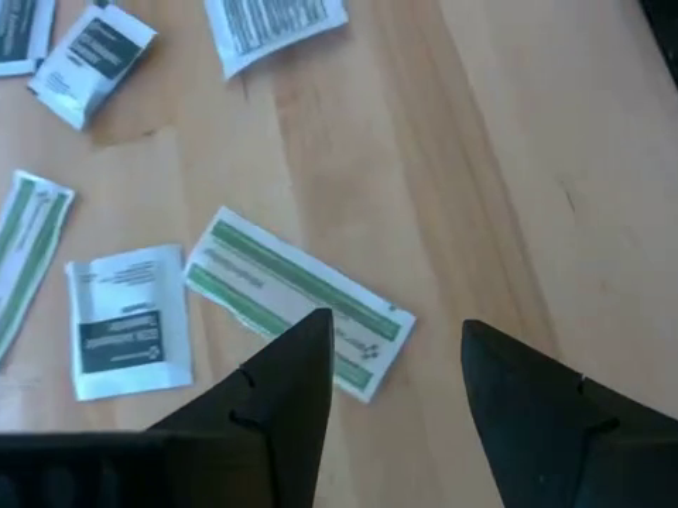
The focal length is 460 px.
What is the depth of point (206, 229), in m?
0.183
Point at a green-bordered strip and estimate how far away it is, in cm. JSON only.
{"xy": [278, 265], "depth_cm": 17.4}
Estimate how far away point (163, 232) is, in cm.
18.7
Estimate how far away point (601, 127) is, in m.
0.158
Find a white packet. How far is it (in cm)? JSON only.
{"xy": [127, 291], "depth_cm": 18.5}
